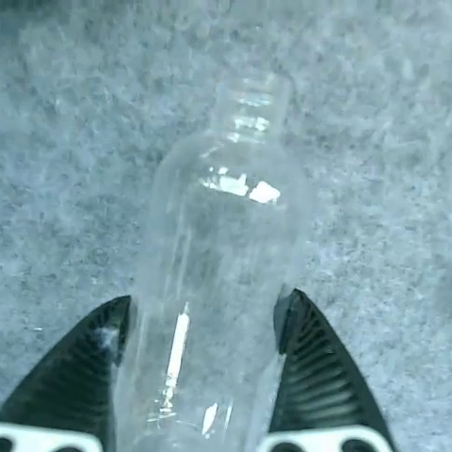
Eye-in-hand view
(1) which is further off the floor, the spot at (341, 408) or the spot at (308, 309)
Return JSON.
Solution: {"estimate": "spot at (341, 408)"}
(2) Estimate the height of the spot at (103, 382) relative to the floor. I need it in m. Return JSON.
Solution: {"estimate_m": 0.050}
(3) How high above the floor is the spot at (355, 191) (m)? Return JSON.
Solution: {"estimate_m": 0.000}
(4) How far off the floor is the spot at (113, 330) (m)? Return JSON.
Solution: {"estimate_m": 0.038}
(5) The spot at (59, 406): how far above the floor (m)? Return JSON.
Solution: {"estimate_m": 0.060}
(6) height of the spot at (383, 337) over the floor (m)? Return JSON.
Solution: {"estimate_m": 0.000}
